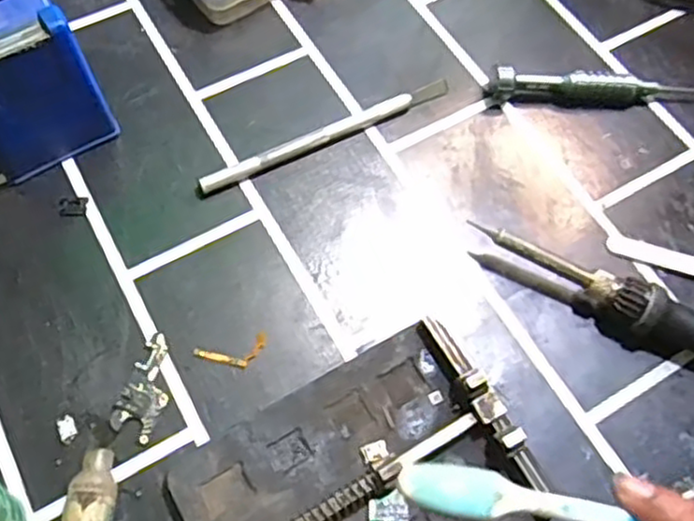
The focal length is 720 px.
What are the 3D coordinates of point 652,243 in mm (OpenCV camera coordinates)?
(142, -9, 353)

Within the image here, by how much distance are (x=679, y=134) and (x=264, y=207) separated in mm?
218

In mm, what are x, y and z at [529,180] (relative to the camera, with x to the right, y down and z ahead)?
(89, -41, 360)

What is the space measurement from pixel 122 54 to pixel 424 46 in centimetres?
16.4

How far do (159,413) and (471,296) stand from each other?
14.5 centimetres

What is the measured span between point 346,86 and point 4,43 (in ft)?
0.555

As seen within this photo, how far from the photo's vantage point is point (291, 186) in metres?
0.346

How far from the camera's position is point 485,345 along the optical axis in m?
0.323

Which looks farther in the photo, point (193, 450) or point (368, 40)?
point (368, 40)

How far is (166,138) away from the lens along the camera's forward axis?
0.351 meters

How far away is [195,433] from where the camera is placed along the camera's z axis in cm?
29.4

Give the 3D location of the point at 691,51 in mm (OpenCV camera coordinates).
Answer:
(190, -117, 406)

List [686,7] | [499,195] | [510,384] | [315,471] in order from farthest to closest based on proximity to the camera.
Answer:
[686,7]
[499,195]
[510,384]
[315,471]

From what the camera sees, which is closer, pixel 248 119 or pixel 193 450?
pixel 193 450

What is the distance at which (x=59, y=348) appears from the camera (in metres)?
0.301

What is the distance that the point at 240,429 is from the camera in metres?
0.290

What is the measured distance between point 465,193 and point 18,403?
0.221m

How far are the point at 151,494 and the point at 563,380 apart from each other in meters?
0.176

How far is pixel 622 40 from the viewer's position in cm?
40.4

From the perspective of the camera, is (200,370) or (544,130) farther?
(544,130)

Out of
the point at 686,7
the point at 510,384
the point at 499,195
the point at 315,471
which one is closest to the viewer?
the point at 315,471

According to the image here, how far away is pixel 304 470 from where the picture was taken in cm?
28.6

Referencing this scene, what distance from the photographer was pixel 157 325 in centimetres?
31.0
